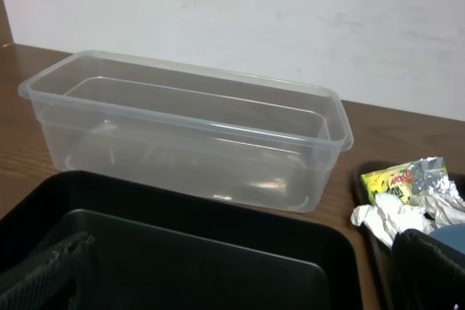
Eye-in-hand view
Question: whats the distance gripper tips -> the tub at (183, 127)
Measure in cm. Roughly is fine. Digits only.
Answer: 22

